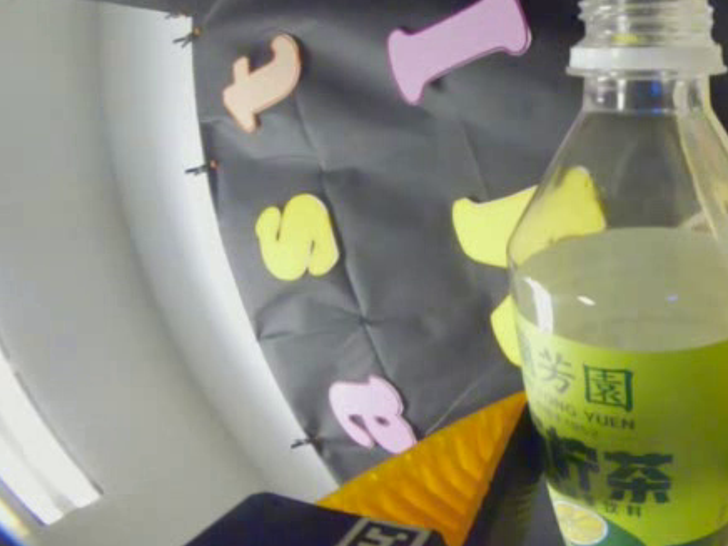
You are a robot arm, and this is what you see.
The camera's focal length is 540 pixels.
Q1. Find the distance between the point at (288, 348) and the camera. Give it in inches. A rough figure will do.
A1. 54 in

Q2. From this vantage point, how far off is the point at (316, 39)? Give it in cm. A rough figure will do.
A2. 105 cm

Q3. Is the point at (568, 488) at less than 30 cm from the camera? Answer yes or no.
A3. yes

